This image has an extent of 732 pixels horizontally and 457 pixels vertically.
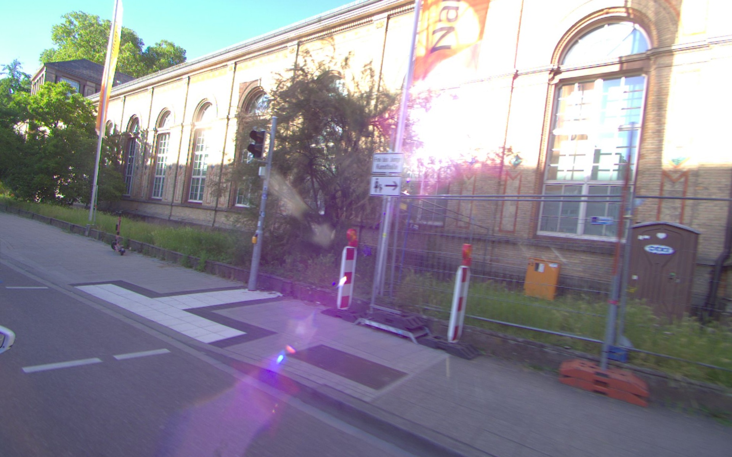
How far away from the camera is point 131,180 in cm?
2772

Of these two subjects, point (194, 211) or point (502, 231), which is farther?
point (194, 211)

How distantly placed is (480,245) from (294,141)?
5.95 meters

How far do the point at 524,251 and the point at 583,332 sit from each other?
5.61 metres

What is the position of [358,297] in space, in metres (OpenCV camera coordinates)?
(-0.16, 1.05, 6.98)

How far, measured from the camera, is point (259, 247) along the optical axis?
25.3 feet

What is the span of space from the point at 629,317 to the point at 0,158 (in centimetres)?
2996

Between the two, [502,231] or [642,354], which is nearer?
[642,354]

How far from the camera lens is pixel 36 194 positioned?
72.1 ft

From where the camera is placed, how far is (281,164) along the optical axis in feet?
30.0

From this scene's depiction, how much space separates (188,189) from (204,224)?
136 inches

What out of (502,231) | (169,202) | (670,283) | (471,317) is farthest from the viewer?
(169,202)

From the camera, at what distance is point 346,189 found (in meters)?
9.28

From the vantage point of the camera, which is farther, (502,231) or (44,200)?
(44,200)

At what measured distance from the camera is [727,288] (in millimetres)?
7741

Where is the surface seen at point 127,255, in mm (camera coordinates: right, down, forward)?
(-7112, 476, 11144)

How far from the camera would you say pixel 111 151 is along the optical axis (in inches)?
1073

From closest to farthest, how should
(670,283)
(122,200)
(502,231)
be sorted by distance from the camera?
(670,283) → (502,231) → (122,200)

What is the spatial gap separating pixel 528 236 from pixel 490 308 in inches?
217

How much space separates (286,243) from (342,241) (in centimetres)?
128

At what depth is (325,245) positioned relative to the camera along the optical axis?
861 centimetres

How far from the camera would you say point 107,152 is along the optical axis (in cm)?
2689

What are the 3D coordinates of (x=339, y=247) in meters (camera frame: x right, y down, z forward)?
(-0.71, 0.22, 9.44)
